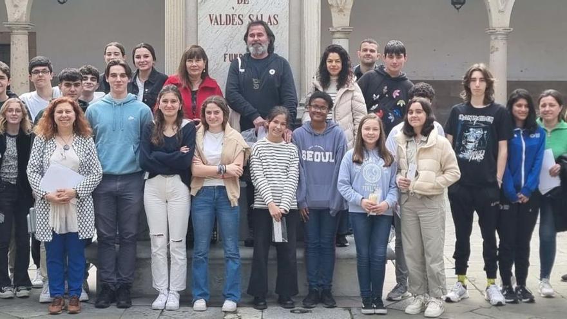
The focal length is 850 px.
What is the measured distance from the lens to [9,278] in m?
7.12

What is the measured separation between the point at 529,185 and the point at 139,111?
322 cm

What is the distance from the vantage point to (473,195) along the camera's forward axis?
686cm

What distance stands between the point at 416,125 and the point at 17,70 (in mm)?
14332

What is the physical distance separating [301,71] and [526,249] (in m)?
2.52

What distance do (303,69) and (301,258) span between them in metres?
1.79

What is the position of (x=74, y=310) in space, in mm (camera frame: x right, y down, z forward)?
(-1607, 1159, 6504)

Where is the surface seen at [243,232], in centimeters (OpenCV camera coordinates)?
(-35, 63, 735)

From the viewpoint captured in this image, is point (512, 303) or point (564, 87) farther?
point (564, 87)

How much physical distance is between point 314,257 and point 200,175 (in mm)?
1123

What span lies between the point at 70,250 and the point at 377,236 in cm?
238

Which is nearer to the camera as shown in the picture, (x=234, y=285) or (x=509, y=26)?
(x=234, y=285)

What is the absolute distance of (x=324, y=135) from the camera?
22.1 feet

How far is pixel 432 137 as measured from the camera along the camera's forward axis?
6.52 metres

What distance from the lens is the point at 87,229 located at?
6516mm

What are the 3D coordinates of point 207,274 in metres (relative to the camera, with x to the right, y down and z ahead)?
(-0.60, 0.90, 6.66)

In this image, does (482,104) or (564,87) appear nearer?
(482,104)

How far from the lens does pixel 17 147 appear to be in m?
6.92

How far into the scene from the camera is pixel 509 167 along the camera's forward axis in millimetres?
6973

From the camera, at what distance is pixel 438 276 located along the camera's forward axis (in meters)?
6.55

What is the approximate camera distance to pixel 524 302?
7.06 metres
